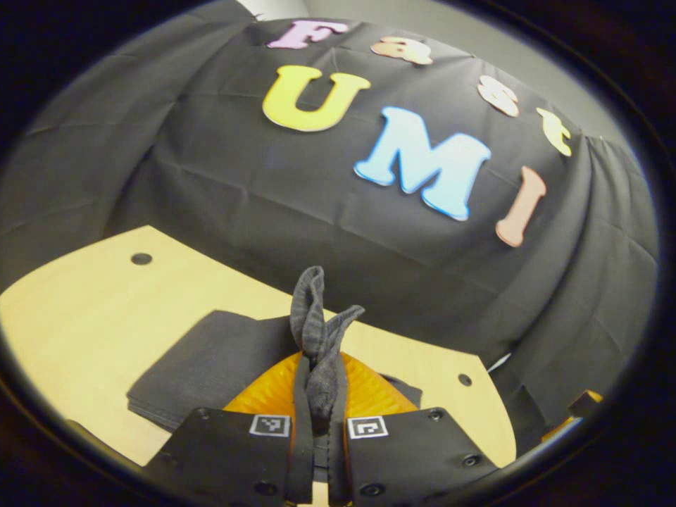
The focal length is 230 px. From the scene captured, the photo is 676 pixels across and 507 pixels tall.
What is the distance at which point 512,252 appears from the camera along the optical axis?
58.5 cm

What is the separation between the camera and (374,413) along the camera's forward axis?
0.07 meters

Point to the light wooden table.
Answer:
(79, 331)

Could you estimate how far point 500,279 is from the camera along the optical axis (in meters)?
0.61

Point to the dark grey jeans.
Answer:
(318, 338)

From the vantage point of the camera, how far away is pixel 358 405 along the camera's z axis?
7.4cm

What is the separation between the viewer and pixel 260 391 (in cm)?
8.0
